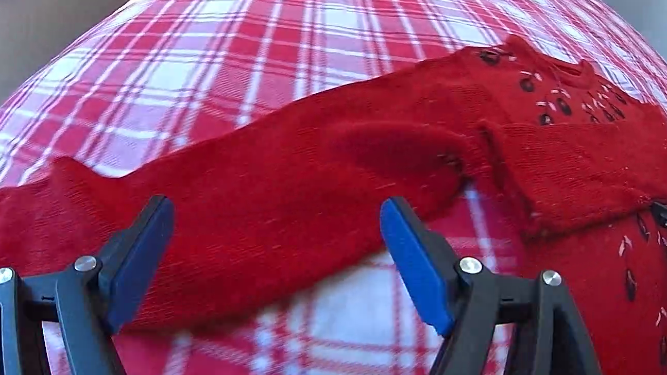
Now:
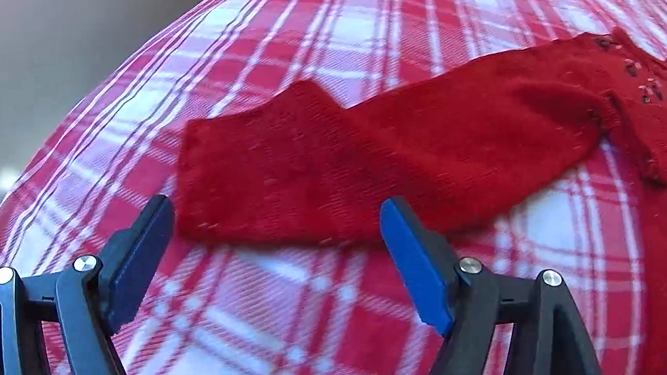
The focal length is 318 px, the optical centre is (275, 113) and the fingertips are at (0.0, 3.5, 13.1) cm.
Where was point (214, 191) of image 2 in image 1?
[5, 260]
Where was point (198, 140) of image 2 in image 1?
[0, 210]
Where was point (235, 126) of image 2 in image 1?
[26, 197]
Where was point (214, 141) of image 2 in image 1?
[11, 212]
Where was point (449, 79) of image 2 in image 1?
[250, 131]
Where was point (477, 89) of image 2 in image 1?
[284, 141]
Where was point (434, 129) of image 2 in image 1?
[210, 198]
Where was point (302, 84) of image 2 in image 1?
[65, 158]
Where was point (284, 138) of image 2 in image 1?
[56, 211]
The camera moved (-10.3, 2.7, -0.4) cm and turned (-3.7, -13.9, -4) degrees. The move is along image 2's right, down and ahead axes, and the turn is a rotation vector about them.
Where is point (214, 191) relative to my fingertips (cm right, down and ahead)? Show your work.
Match in image 1: (5, 260)
Lens distortion: too large to triangulate
Estimated depth ~ 17.1 cm
Right of the camera ~ -3.4 cm
Down from the camera ~ 4.3 cm
Offset = (right, down, depth) - fingertips = (-3.4, 4.3, 17.1) - (0.0, 3.5, 13.1) = (-3.4, 0.8, 4.0) cm
Would the fingertips close on that exact spot? no
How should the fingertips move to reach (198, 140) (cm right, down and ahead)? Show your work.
Match in image 1: (0, 210)
Lens distortion: too large to triangulate
Estimated depth ~ 19.9 cm
Right of the camera ~ -5.0 cm
Down from the camera ~ 1.7 cm
Offset = (right, down, depth) - fingertips = (-5.0, 1.7, 19.9) - (0.0, 3.5, 13.1) = (-5.0, -1.8, 6.8) cm
Would the fingertips close on that exact spot? no
